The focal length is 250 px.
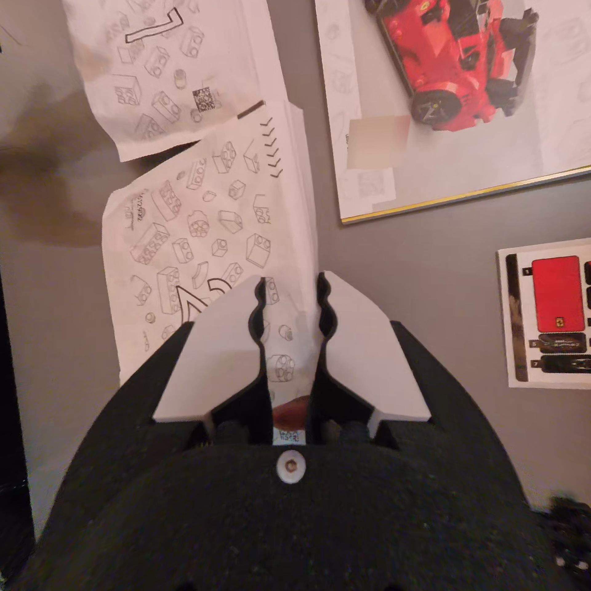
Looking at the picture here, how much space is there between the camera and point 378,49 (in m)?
0.128

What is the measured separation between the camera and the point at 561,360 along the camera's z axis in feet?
0.367

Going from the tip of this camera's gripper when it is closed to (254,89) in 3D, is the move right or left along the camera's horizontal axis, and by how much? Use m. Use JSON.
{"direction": "left", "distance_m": 0.024}

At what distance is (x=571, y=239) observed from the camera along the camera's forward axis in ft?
0.357

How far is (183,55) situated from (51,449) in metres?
0.376

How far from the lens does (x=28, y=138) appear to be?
9.61 inches

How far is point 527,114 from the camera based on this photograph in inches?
4.25

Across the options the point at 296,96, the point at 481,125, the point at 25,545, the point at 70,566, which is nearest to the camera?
the point at 70,566

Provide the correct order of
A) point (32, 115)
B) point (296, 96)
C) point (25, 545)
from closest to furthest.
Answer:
point (296, 96) < point (32, 115) < point (25, 545)

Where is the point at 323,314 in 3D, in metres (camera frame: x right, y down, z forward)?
(0.012, 0.008, 0.105)

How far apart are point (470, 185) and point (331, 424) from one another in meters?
0.144

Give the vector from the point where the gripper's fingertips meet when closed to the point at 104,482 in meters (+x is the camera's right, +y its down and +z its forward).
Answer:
(-0.038, 0.048, -0.093)

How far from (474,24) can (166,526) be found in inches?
8.08

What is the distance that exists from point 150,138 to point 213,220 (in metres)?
0.076

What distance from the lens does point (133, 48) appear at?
0.152 m

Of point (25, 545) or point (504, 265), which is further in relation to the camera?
point (25, 545)

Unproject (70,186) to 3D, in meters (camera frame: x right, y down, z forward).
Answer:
(-0.205, -0.100, 0.226)

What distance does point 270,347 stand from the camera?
0.471ft

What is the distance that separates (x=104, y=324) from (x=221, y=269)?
0.484ft

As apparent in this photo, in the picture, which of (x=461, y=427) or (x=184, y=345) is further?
(x=184, y=345)

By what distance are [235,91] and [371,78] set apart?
79 mm

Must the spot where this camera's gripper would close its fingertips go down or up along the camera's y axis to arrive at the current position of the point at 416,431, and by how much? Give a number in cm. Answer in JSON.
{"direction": "down", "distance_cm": 4.2}

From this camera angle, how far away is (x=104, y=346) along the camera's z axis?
0.728ft

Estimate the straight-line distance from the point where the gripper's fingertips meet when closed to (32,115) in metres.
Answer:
0.317

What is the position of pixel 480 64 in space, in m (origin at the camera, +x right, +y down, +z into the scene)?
(0.084, -0.105, 0.113)

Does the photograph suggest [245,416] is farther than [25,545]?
No

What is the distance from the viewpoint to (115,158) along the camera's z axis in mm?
204
